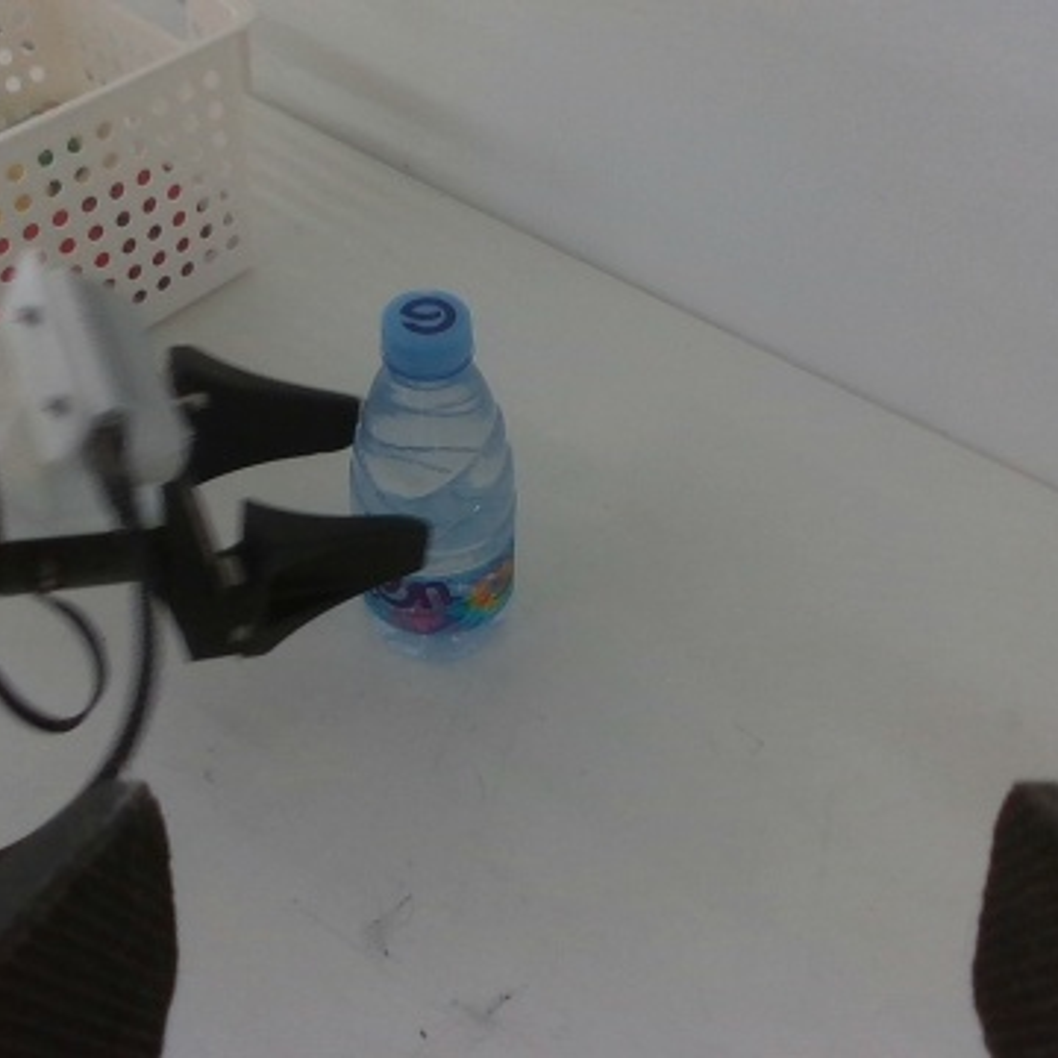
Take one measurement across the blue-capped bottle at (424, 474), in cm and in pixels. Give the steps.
Actual span: about 6.1 cm
Edges: (351, 474), (512, 474)
Apparent span = 512 - 351 = 161 px
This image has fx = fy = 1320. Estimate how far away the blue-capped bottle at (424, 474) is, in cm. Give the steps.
Depth = focal length * actual span / apparent span = 1320 * 6.1 / 161 = 50.0 cm
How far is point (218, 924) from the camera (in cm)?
47.7
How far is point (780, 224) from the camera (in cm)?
64.9
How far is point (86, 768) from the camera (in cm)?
51.8
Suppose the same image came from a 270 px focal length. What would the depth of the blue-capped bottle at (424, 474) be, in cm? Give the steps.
Depth = focal length * actual span / apparent span = 270 * 6.1 / 161 = 10.2 cm
